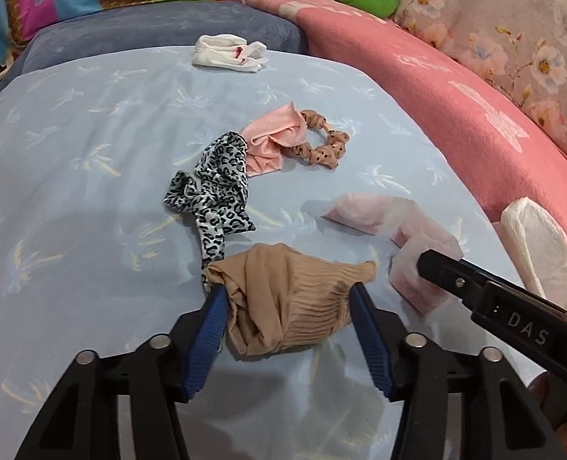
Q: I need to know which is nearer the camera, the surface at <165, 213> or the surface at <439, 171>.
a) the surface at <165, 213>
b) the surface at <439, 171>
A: a)
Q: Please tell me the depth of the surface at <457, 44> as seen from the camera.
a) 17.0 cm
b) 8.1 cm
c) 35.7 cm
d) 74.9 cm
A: d)
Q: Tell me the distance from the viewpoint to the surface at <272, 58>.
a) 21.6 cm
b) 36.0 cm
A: b)
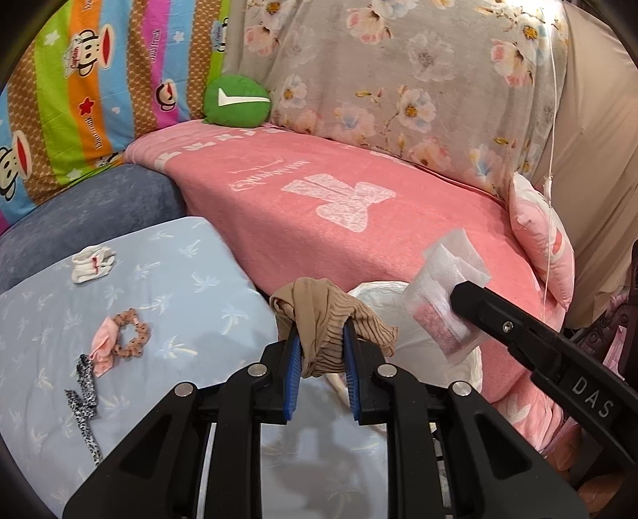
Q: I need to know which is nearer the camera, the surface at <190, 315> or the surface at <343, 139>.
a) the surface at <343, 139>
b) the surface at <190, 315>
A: b)
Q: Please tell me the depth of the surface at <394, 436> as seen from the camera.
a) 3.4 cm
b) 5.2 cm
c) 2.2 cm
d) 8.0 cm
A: b)
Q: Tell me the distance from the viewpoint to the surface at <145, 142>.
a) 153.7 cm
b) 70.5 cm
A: b)
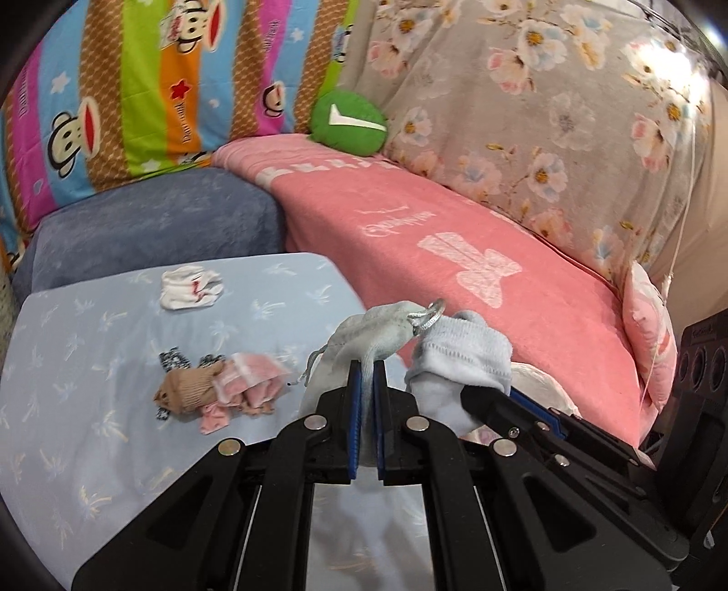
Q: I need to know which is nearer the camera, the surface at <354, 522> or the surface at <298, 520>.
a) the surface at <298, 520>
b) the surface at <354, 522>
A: a)
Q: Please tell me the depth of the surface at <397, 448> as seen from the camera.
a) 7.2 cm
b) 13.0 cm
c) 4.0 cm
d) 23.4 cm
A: a)
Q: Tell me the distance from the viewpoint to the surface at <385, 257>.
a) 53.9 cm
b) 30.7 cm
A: a)
